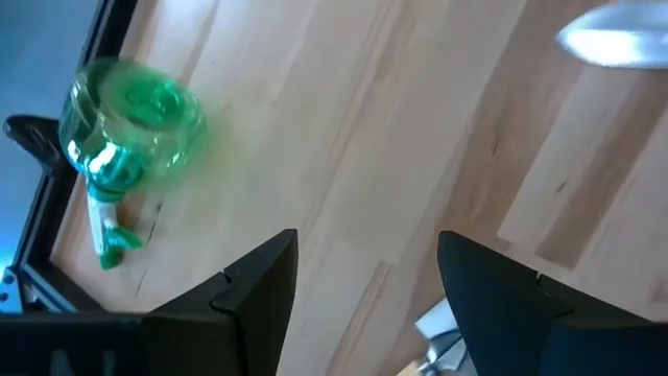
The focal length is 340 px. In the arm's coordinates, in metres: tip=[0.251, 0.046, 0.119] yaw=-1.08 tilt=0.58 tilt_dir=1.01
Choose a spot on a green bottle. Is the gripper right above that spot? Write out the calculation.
Green bottle: pixel (133, 124)
Spot straight below the gripper: (408, 244)
Offset right in the image: about -0.164 m
Offset up in the image: about 0.076 m
Image right, in the arm's axes = (cos(yaw), sin(yaw)) = (cos(-1.08), sin(-1.08)) = (0.471, -0.882)
Image up, in the arm's axes = (-sin(yaw), cos(yaw)) = (0.882, 0.471)
Move = offset right * image right + offset up * image up = -0.164 * (0.471, -0.882) + 0.076 * (0.882, 0.471) = (-0.010, 0.180) m
Target = tip + move = (0.251, 0.046) + (-0.010, 0.180) = (0.241, 0.226) m
Distance to move = sqrt((-0.010)^2 + 0.180^2) = 0.180 m
Lined up (within 0.02 m)? 0.180 >= 0.02, so no
